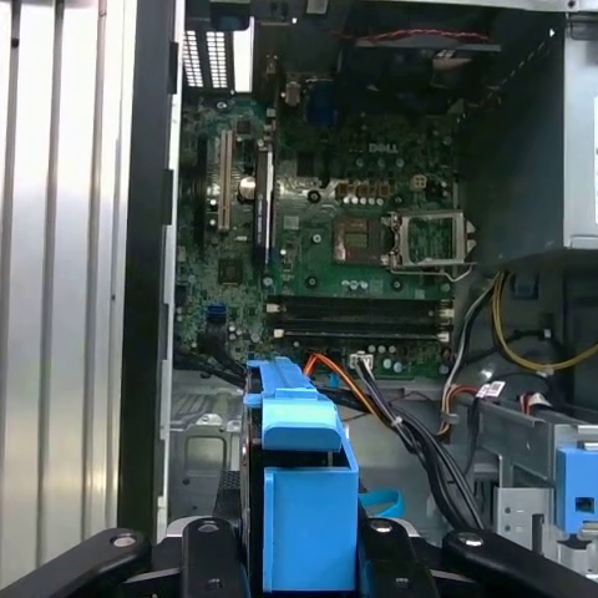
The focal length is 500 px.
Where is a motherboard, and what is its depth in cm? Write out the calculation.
Location: (322, 233)
Endpoints: (308, 352), (328, 128)
Span in the image = sqrt((328 - 308)^2 + (352 - 128)^2) = 225 px
Physical span ≈ 20.0 cm
Depth = focal length * physical span / span in the image = 500 * 20.0 / 225 = 44.4 cm
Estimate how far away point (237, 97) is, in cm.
43.9
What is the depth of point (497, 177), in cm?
37.5
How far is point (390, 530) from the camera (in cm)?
11.4
